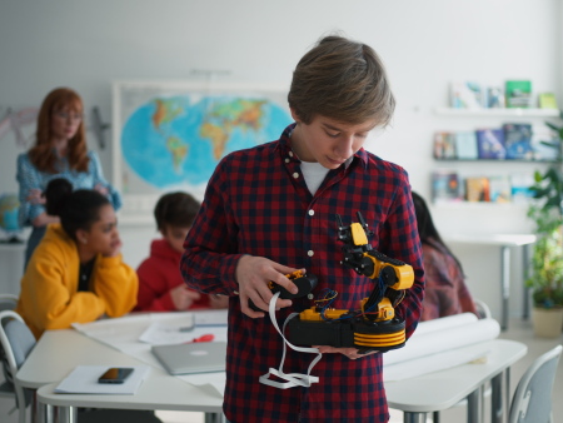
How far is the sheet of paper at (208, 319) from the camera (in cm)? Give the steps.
Edge pixels: (192, 318), (227, 318)
Physical size ≈ 12.1 cm
Size in the image = 227 - 192 = 35 px
Focal length ≈ 730 px
Depth = focal length * physical size / size in the image = 730 * 12.1 / 35 = 252.4 cm
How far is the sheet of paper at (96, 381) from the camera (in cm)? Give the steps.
Edge pixels: (62, 380), (144, 379)
Physical size ≈ 19.3 cm
Size in the image = sqrt((144 - 62)^2 + (380 - 379)^2) = 82 px
Depth = focal length * physical size / size in the image = 730 * 19.3 / 82 = 171.8 cm
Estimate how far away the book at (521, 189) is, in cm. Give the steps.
Edge pixels: (521, 172), (521, 201)
Physical size ≈ 23.5 cm
Size in the image = 201 - 172 = 29 px
Depth = focal length * physical size / size in the image = 730 * 23.5 / 29 = 591.6 cm
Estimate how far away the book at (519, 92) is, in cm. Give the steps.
Edge pixels: (518, 80), (518, 108)
Physical size ≈ 22.6 cm
Size in the image = 108 - 80 = 28 px
Depth = focal length * physical size / size in the image = 730 * 22.6 / 28 = 589.2 cm
